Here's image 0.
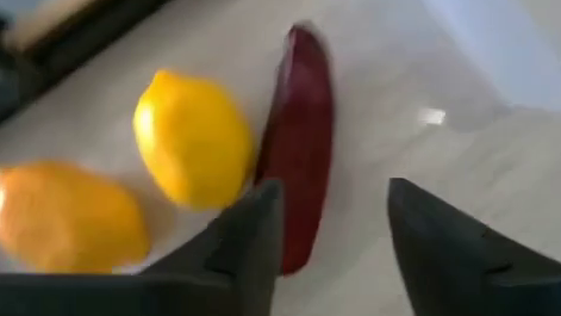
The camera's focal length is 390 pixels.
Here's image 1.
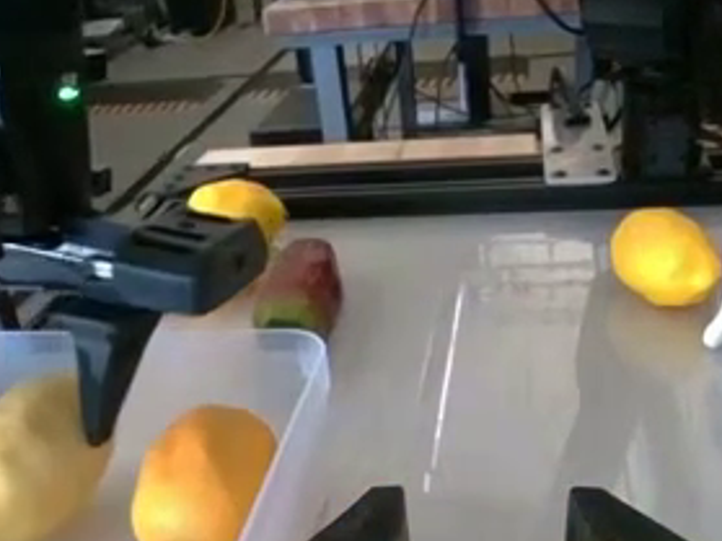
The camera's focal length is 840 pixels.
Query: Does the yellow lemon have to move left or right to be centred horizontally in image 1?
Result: Left.
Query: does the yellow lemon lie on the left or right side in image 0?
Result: Left.
